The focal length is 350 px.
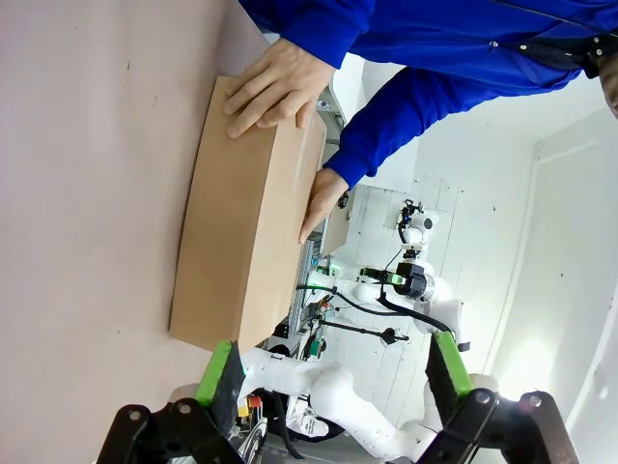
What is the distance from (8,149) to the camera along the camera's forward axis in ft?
0.607

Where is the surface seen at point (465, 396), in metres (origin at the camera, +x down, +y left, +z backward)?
(0.048, -0.050, -0.091)

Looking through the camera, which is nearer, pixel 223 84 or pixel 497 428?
pixel 497 428

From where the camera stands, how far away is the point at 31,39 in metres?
0.170

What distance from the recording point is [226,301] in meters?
0.426

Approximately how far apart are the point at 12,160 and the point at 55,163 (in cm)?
4.5

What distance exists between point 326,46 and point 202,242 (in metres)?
0.289

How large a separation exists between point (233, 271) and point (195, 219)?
0.083 meters

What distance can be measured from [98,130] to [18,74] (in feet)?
0.333

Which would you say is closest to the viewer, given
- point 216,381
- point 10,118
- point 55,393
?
point 216,381

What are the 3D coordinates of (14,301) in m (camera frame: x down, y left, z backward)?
(0.051, 0.236, -0.216)

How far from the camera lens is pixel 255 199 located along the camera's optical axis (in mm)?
414

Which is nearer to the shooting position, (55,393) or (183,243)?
(55,393)

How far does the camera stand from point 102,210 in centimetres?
30.5

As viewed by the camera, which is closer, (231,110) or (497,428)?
(497,428)

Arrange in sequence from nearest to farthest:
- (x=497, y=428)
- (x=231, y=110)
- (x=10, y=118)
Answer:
(x=497, y=428) < (x=10, y=118) < (x=231, y=110)

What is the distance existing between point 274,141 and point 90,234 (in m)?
0.234

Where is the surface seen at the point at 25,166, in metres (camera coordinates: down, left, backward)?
(-0.056, 0.211, -0.205)

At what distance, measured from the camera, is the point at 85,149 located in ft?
0.873

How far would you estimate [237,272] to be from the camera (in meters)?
0.422

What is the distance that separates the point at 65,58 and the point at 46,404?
12.62 inches

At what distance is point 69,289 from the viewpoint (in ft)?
0.912

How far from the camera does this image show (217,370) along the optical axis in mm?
123
